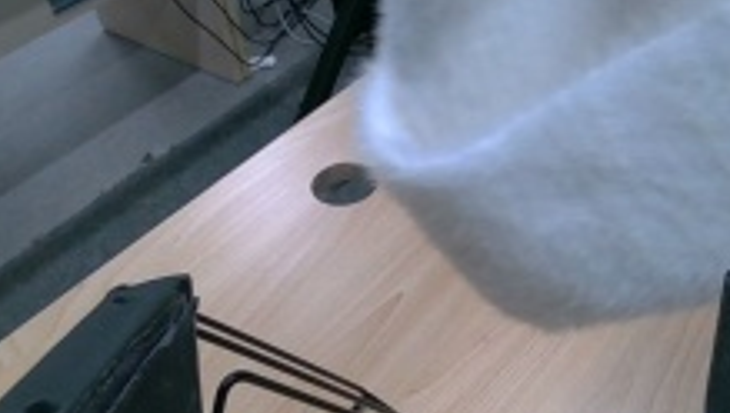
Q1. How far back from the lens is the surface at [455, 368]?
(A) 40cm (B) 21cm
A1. A

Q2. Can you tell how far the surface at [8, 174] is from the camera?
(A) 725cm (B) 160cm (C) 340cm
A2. B

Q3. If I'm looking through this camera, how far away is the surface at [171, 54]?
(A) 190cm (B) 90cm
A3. A

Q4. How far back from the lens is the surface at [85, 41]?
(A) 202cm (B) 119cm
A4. A

